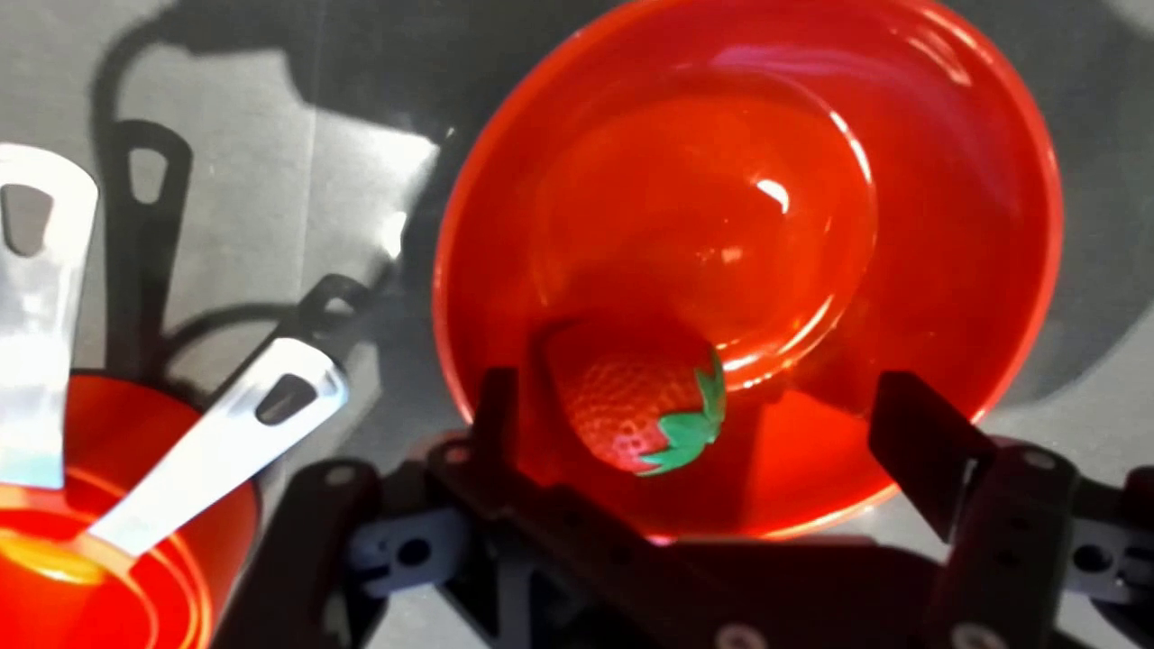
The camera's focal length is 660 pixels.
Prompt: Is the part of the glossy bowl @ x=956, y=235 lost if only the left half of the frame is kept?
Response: yes

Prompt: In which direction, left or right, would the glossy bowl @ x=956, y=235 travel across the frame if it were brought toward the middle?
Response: left

